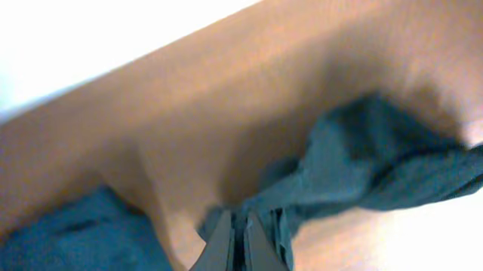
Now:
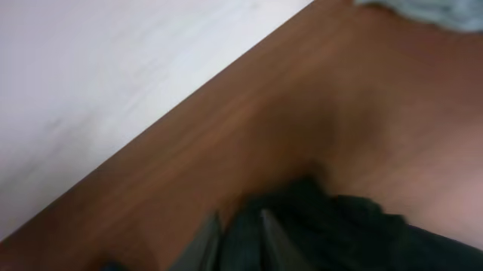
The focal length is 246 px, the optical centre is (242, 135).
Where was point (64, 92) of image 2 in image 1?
out of view
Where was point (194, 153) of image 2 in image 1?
[214, 81]
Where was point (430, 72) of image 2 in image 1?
out of view
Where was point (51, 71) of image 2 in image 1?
out of view
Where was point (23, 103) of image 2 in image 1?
out of view
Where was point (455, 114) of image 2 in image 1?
out of view
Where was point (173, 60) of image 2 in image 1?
out of view
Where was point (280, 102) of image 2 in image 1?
[323, 45]
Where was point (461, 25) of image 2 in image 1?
out of view
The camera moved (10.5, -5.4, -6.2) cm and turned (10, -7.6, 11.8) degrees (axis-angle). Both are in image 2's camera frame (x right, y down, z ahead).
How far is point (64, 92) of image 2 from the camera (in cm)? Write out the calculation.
Same point in image 1: out of view, so can't triangulate
Depth by eye ≈ 41.9 cm
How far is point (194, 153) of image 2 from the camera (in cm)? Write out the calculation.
Same point in image 1: (214, 81)
Lens distortion: small
Without the rotation = (214, 81) rotated by (-10, 7.6, -11.8) degrees = (241, 128)
Parallax in x = 241 − 194 = 47 px
Pixels from centre = 241 − 242 = -1 px
Depth = (focal length × move right − pixels from centre × move ahead) / parallax = (246 × 10.5 − (-1) × (-6.2)) / 47 = (2583 − 6.2) / 47 = 2576.8 / 47 = 54.8 cm
